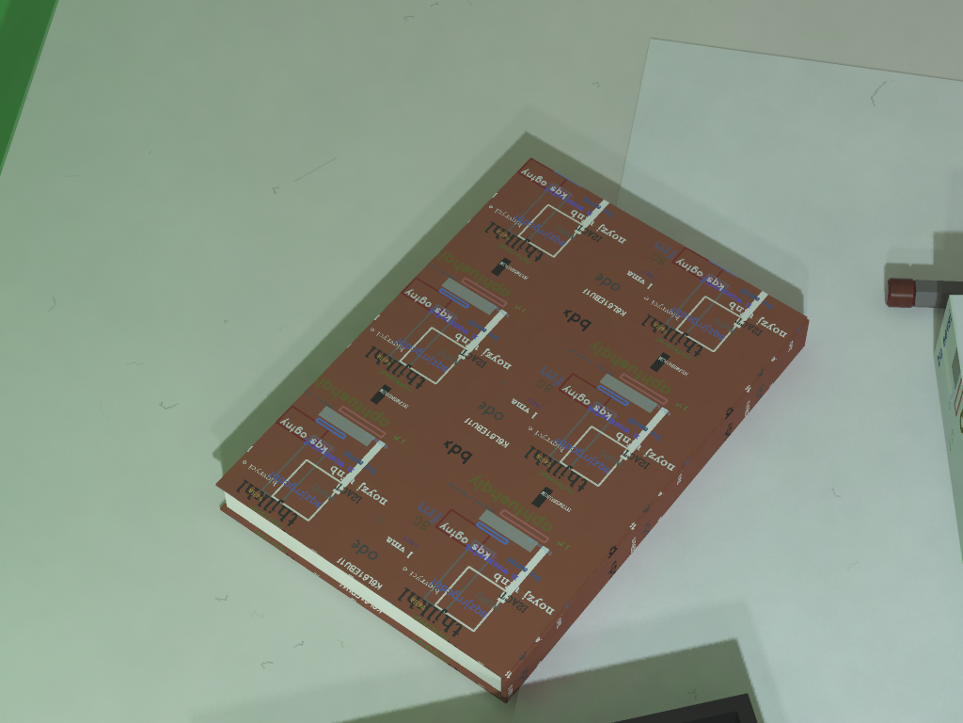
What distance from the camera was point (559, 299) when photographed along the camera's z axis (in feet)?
2.797

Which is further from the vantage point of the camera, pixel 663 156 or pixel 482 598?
pixel 663 156

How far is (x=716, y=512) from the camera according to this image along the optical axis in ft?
2.695

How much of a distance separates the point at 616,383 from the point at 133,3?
0.885ft

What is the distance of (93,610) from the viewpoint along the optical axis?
31.55 inches

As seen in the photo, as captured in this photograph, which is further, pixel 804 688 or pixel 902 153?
pixel 902 153

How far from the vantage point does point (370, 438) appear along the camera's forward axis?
0.819 metres

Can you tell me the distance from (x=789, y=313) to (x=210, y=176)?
22.5 centimetres

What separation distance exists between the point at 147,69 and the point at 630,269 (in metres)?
0.215

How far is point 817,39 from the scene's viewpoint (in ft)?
3.105

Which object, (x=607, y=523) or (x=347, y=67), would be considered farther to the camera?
(x=347, y=67)

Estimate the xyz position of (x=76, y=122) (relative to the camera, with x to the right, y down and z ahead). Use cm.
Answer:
(-15.5, -9.1, 92.3)

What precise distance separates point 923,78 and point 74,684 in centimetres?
40.0

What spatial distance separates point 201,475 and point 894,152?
29.1 centimetres

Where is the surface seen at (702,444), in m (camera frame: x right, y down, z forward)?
(0.075, 0.028, 0.818)

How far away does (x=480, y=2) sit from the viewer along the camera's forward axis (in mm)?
958

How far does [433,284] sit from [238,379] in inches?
3.02

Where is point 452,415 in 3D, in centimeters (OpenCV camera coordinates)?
(-1.0, 1.8, 82.4)

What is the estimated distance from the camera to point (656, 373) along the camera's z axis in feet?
2.737

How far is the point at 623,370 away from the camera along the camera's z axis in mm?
835

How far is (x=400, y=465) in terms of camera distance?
0.813 meters
